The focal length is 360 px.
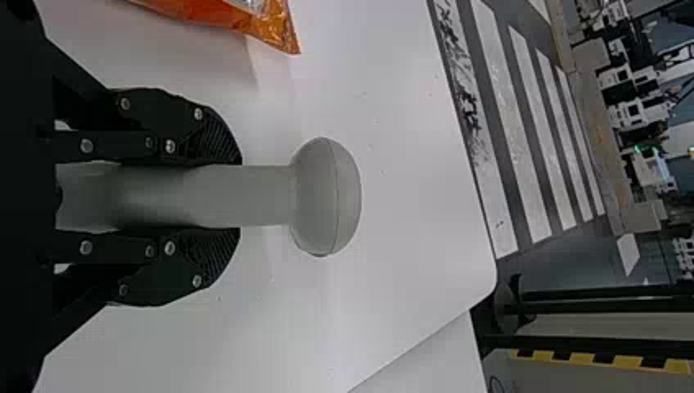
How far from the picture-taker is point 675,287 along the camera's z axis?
1.90 metres

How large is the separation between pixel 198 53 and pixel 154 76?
0.04 m

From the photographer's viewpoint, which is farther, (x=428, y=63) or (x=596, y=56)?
(x=596, y=56)

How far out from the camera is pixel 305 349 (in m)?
0.26

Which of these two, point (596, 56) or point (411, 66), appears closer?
point (411, 66)

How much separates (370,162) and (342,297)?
141 mm

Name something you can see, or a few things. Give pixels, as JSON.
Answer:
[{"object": "scanner", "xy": [326, 197]}]

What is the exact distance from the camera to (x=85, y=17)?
209 millimetres

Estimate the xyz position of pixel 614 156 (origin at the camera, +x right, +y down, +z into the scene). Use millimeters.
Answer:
(4716, -695, 6343)

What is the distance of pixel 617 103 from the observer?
24.115 ft

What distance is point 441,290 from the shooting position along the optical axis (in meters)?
0.41

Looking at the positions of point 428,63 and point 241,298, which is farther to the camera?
point 428,63

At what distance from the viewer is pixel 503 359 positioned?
6.672 ft

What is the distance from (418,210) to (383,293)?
0.12 metres

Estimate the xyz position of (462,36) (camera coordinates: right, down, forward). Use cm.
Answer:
(85.1, -122.6, 274.2)

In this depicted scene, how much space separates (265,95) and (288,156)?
0.175ft

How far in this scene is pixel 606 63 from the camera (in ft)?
18.11

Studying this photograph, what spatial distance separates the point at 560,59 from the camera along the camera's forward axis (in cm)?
541.9
